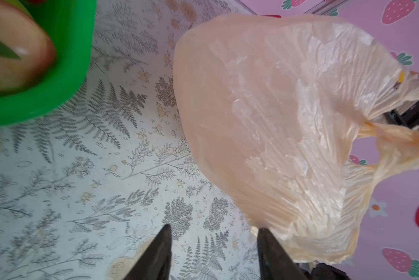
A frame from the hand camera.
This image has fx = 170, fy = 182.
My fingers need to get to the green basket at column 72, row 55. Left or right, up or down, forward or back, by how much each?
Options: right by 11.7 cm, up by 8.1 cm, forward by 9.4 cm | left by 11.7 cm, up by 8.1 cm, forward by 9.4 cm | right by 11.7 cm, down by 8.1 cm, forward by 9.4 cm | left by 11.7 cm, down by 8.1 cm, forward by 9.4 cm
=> left by 11.7 cm, up by 8.1 cm, forward by 9.4 cm
